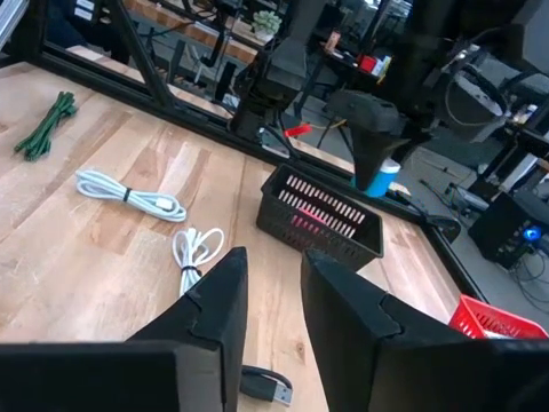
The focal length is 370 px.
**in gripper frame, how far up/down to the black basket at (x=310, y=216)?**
down 0.106m

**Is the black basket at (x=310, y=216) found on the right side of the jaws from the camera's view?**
yep

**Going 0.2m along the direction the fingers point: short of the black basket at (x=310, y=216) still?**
yep

